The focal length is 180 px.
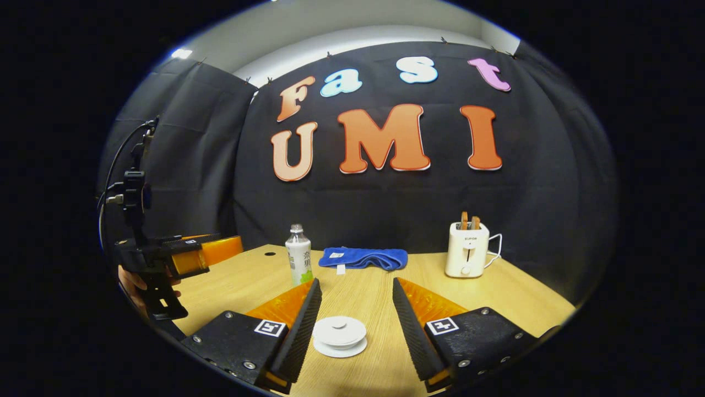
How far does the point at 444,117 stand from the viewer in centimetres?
52.9

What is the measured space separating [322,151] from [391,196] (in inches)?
14.51

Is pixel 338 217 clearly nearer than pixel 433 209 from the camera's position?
No

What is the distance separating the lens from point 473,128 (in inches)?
18.93

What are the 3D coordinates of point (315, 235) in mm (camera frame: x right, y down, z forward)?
(-172, 167, 767)

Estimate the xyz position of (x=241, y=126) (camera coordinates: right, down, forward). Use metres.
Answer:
(-0.837, -0.645, 0.995)

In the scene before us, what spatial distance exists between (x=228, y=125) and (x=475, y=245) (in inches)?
58.76

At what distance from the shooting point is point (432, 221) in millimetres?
594

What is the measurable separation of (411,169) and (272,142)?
0.748 metres

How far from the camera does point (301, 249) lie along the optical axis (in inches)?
13.92

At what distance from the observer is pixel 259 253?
71.7 cm

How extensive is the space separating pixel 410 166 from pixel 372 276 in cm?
44.2

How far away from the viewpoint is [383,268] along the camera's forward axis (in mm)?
540

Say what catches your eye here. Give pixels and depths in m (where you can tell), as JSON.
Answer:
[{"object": "toaster", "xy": [466, 256], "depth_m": 0.371}, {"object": "wooden bench", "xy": [523, 309]}]

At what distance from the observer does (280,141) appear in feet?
2.732

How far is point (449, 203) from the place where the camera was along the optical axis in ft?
1.849

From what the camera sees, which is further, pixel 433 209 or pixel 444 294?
pixel 433 209

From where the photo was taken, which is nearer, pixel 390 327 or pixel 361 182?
pixel 390 327
